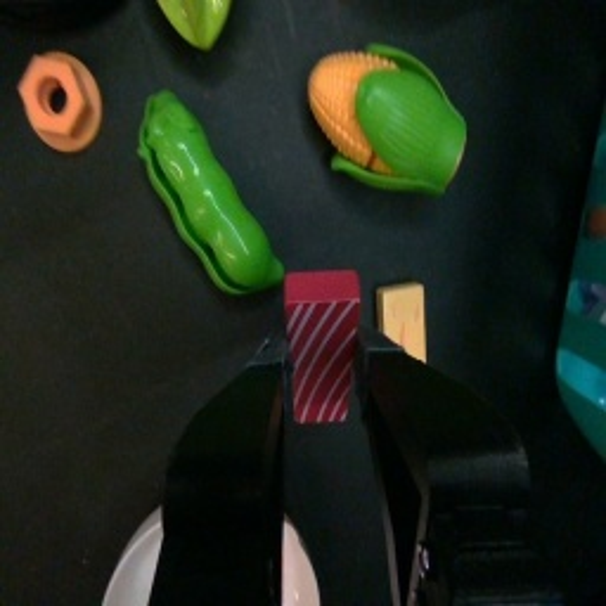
- further back: the pea pod at (211, 197) or the yellow egg block at (401, 320): the yellow egg block
- the pea pod at (211, 197) span across: 3.1 centimetres
